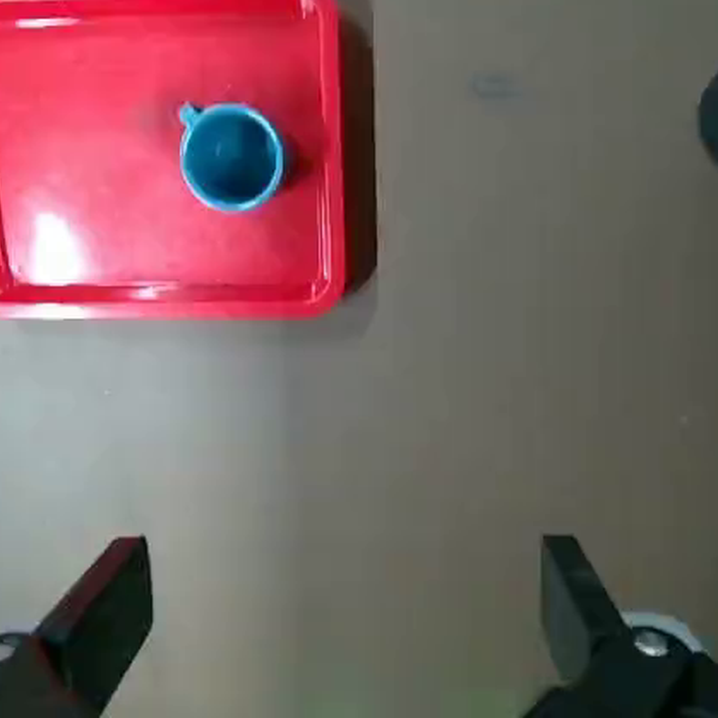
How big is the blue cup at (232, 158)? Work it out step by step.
Actual size ≈ 7.7 cm
Endpoints: (230, 103), (234, 211)
Size in the image = √((234 - 230)² + (211 - 103)²) = 108 px
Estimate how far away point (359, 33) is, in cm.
51.9
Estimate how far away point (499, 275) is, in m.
0.555
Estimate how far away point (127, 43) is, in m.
0.531
